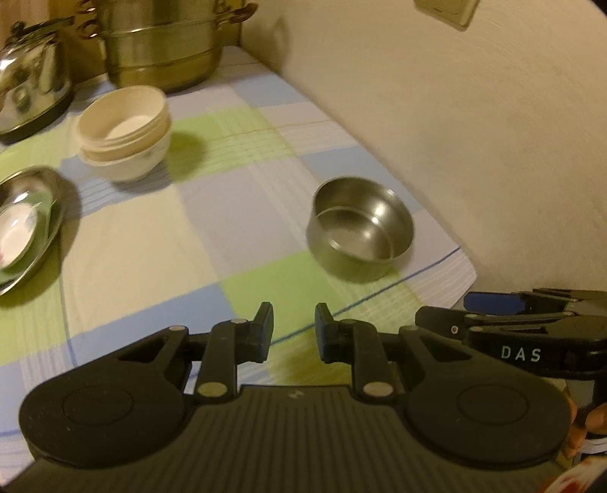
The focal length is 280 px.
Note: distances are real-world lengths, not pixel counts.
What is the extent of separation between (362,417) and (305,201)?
310 mm

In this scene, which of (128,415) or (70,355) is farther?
(70,355)

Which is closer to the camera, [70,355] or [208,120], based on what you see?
[70,355]

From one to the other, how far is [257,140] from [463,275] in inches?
13.79

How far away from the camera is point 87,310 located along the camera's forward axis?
220 mm

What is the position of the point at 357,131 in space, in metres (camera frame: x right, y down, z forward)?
(0.105, -0.185, 0.453)

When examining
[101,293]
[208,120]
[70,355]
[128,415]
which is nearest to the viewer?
[128,415]

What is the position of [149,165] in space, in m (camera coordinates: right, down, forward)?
(-0.173, -0.087, 0.294)

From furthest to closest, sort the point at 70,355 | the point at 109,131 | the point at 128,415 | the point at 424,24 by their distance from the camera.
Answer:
the point at 109,131 → the point at 424,24 → the point at 70,355 → the point at 128,415

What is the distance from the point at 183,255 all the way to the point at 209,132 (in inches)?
8.76

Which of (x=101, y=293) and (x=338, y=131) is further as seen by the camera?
(x=338, y=131)

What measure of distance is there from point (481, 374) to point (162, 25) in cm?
55.3

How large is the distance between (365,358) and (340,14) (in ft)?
1.66

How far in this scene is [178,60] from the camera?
40.2cm

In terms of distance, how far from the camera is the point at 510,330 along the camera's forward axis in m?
0.10

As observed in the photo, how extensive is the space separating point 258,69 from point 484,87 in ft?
1.65

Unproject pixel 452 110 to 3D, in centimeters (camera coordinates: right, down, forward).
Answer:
(19.8, -16.4, 29.2)

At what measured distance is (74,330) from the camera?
0.676 ft

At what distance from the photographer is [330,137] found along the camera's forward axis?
0.44 m

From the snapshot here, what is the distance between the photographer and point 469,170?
0.31 meters

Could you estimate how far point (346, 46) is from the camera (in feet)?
1.28

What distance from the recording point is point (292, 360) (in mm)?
235

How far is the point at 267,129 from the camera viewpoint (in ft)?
1.40
